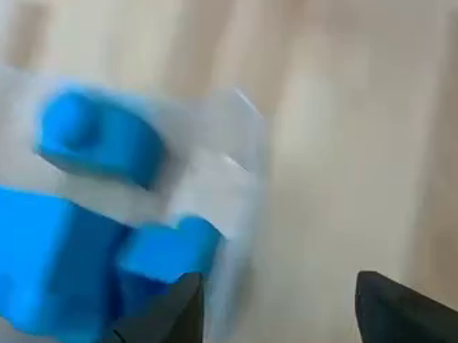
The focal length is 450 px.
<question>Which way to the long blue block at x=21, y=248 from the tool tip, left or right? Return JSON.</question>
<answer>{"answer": "left"}</answer>
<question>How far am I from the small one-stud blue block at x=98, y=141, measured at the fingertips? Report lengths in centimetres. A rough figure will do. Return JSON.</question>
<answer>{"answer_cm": 16}</answer>
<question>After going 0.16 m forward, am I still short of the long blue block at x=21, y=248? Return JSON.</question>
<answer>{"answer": false}</answer>
